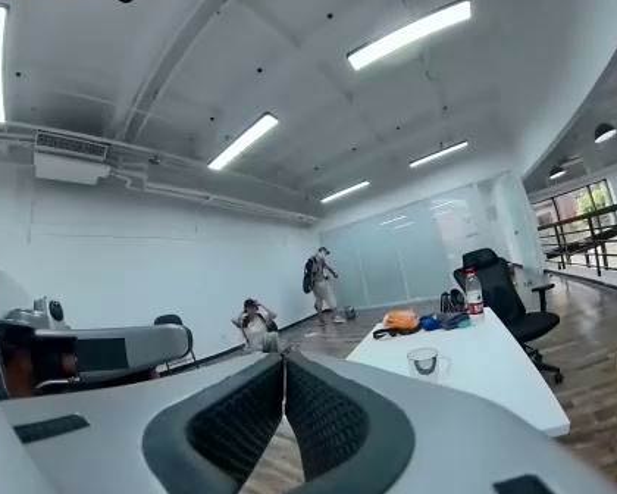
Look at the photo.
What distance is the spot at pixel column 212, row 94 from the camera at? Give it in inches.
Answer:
Approx. 98.7in.
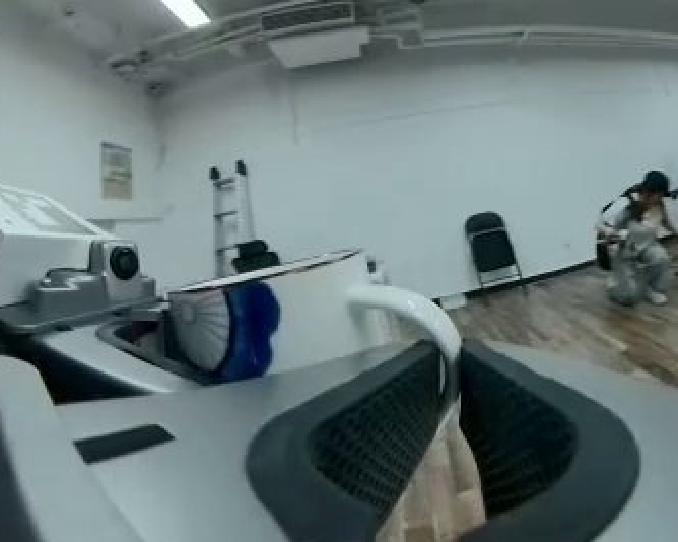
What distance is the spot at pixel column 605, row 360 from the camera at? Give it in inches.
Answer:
Approx. 52.9in.
